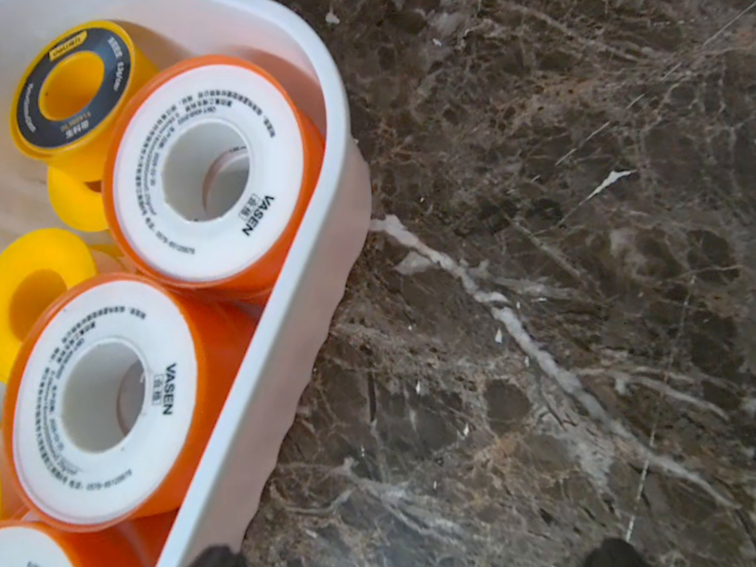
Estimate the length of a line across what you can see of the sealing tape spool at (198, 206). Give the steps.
Real size ≈ 7.2 cm
Edges: (172, 286), (247, 62)
Size in pixels = √((247 − 172)² + (286 − 62)²) = 236 px
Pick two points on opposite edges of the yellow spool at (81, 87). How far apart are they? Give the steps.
Real size ≈ 5.6 cm
Edges: (45, 161), (115, 22)
Size in pixels = √((115 − 45)² + (161 − 22)²) = 156 px
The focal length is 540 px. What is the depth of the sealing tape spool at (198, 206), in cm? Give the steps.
Depth = focal length × real size / size in pixels = 540 × 7.2 / 236 = 16.5 cm
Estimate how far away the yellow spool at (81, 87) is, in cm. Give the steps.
Depth = focal length × real size / size in pixels = 540 × 5.6 / 156 = 19.4 cm
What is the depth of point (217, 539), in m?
0.159
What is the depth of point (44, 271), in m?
0.211
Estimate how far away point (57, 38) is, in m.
0.209
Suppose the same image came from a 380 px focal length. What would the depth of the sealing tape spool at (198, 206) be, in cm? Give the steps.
Depth = focal length × real size / size in pixels = 380 × 7.2 / 236 = 11.6 cm
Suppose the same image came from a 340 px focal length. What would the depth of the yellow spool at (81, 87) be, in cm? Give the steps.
Depth = focal length × real size / size in pixels = 340 × 5.6 / 156 = 12.2 cm
